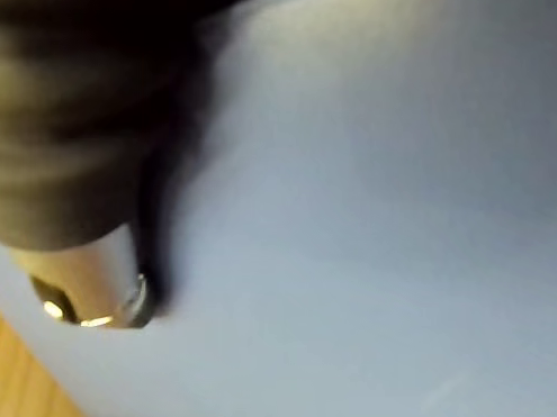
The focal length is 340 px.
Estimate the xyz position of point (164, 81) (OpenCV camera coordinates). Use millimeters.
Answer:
(-23, -26, 69)

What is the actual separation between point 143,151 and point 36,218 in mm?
28

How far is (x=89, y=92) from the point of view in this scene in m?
0.058

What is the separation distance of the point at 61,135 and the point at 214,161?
0.056 m

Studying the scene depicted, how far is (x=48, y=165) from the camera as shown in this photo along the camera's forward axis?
66 millimetres

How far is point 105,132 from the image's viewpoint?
6.6cm

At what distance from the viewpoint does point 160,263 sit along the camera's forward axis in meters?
0.156

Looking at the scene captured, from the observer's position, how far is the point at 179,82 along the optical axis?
9.9 centimetres

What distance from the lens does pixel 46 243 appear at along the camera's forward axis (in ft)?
0.266

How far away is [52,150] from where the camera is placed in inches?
2.50

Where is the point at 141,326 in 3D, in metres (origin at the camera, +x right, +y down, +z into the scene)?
(-0.046, 0.039, 0.113)

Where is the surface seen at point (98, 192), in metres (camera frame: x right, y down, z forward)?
(-0.041, -0.004, 0.076)

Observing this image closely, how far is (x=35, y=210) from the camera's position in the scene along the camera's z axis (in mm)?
73

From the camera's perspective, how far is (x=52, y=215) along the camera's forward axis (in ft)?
0.246
